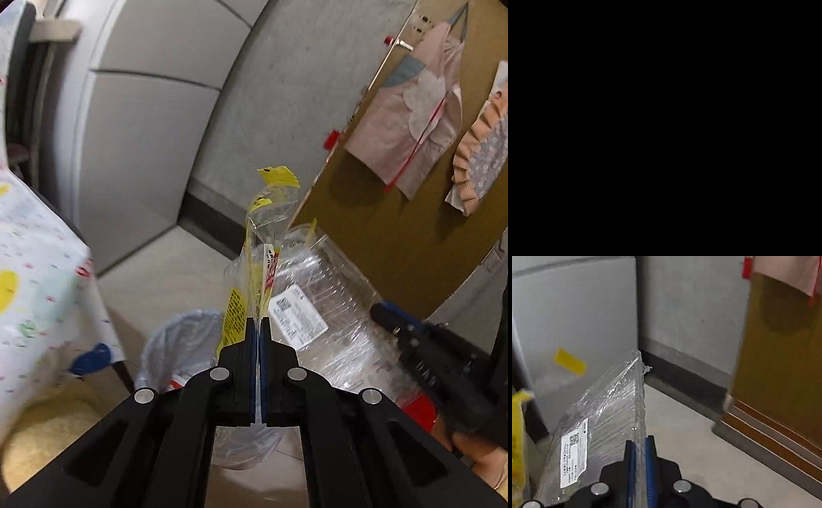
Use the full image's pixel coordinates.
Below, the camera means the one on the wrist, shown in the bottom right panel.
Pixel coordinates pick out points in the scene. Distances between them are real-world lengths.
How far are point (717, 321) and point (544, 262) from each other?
60.7 cm

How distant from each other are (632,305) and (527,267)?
45.0 cm

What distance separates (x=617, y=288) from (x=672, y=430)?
0.572 meters

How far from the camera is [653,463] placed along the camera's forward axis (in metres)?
0.093

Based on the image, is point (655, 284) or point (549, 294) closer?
point (549, 294)

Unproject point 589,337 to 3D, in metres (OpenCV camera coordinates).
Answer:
(-0.264, -0.158, 0.712)

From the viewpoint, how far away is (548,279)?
49.8 centimetres

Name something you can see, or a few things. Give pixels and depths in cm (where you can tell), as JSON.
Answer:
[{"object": "grey refrigerator", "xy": [570, 262], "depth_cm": 53.2}, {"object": "brown door", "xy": [812, 367], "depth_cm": 58.7}, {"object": "clear plastic tray", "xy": [601, 424]}]

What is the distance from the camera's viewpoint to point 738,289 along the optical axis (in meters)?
0.660

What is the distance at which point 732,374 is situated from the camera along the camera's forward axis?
0.829 meters

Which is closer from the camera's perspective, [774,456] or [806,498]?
[806,498]

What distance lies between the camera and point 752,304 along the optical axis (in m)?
0.630

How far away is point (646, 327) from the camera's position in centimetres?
98.3

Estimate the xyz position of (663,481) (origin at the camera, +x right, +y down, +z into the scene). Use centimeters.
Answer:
(0.0, 4.0, 8.1)

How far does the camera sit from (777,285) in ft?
1.793

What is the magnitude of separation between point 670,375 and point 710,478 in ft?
1.713

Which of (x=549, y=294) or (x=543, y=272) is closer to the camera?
(x=543, y=272)

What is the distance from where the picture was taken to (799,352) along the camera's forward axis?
59.6 cm
